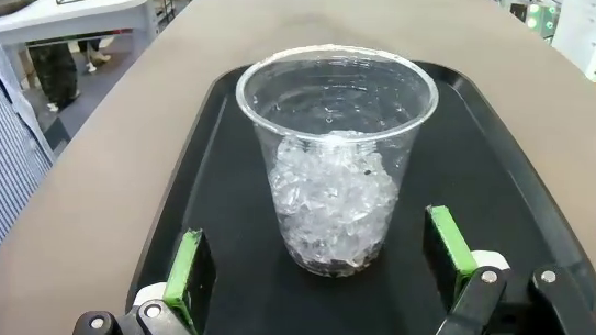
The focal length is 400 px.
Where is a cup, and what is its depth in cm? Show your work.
Location: (336, 111)
Endpoints: (282, 236), (355, 47)
Apparent size = sqrt((355 - 282)^2 + (236 - 47)^2) = 203 px
Physical size: about 11.1 cm
Depth = focal length * physical size / apparent size = 400 * 11.1 / 203 = 21.9 cm
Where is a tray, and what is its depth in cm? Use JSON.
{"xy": [276, 311], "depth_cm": 19.7}
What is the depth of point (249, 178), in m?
0.288
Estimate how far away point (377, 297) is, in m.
0.203
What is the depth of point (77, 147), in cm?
31.7
